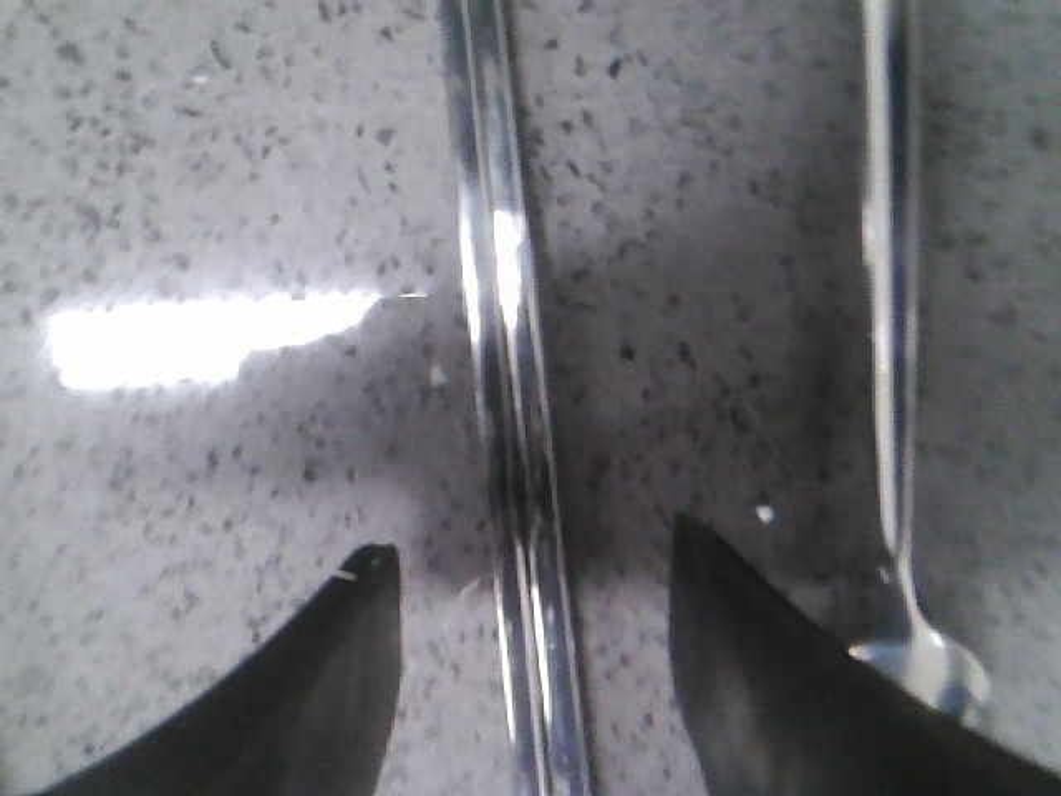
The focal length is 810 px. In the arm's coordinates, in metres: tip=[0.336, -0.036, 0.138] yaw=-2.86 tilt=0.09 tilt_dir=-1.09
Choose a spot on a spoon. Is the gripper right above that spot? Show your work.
Spoon: at (919, 655)
Going straight down, the gripper lands at: (547, 535)
Gap right in the image: about 0.065 m
Gap up in the image: about -0.025 m
Image right, in the arm's axes = (cos(yaw), sin(yaw)) = (cos(-2.86), sin(-2.86)) = (-0.961, -0.278)
Image up, in the arm's axes = (-sin(yaw), cos(yaw)) = (0.278, -0.961)
Move = gap right * image right + gap up * image up = 0.065 * (-0.961, -0.278) + (-0.025) * (0.278, -0.961) = (-0.069, 0.006) m
Target = tip + move = (0.336, -0.036) + (-0.069, 0.006) = (0.267, -0.030) m
Length of the move = sqrt((-0.069)^2 + 0.006^2) = 0.069 m
Lined up (within 0.02 m)? 0.069 >= 0.02, so no
